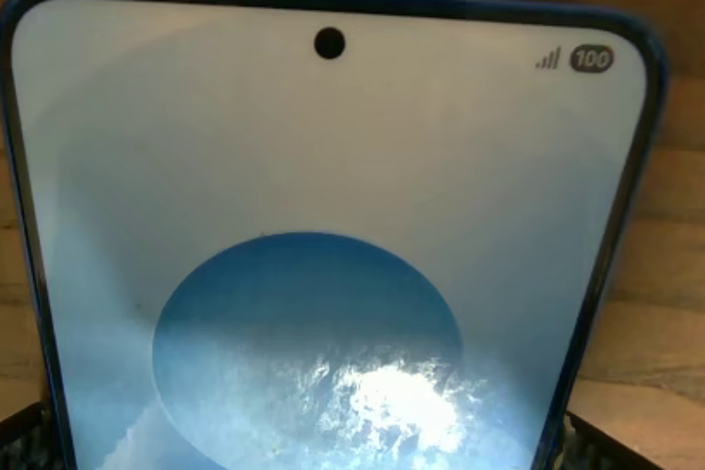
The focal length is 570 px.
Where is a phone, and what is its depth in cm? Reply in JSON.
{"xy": [324, 169], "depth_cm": 6.6}
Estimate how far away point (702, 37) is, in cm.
6.8
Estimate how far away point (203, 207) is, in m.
0.068
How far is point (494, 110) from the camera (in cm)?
6.3
